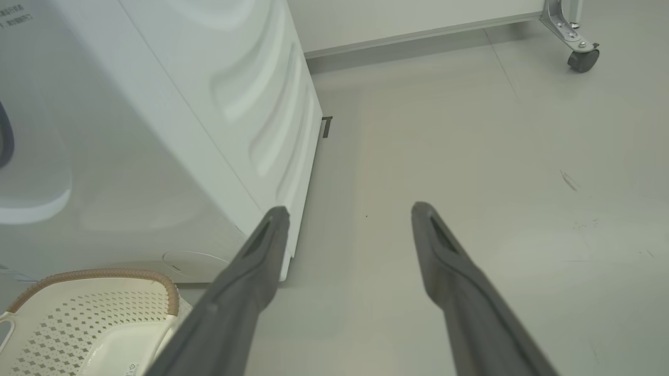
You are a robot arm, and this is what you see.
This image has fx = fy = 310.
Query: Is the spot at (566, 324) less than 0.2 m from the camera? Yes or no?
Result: no
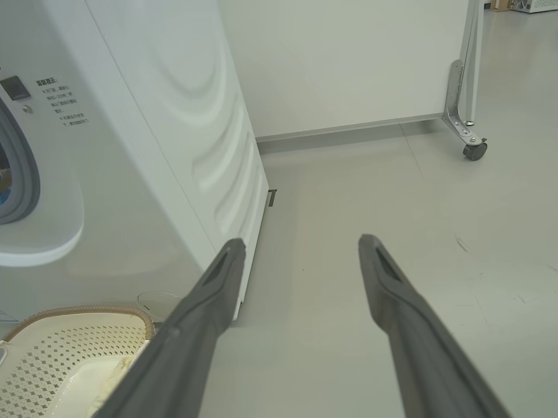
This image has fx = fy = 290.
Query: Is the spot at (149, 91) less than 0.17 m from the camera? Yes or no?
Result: no
